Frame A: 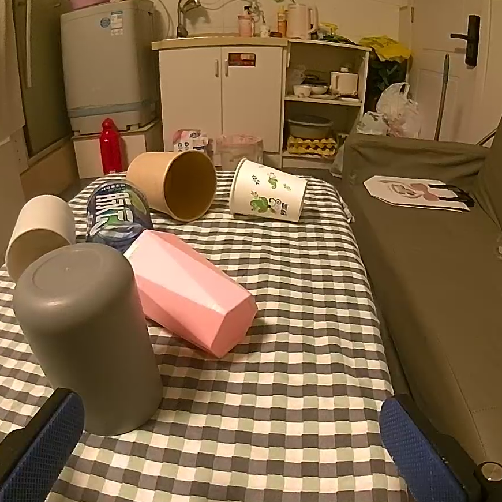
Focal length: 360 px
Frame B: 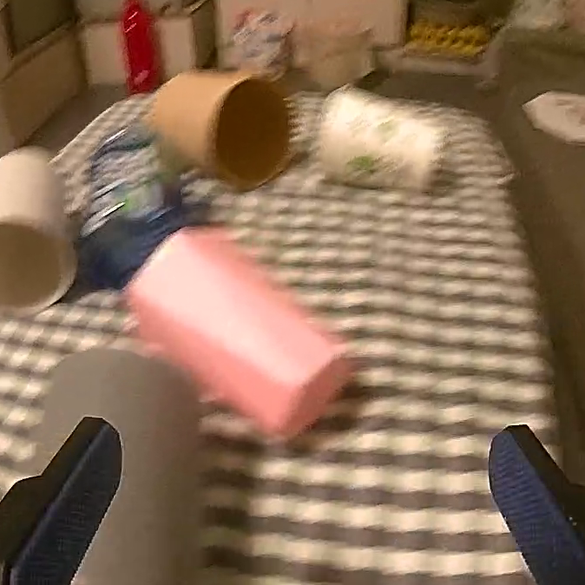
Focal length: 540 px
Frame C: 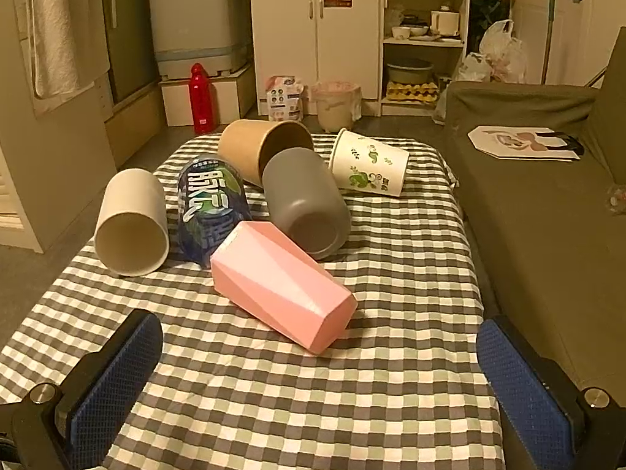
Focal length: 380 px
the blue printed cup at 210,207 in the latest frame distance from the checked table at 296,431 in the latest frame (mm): 185
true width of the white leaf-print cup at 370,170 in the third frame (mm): 83
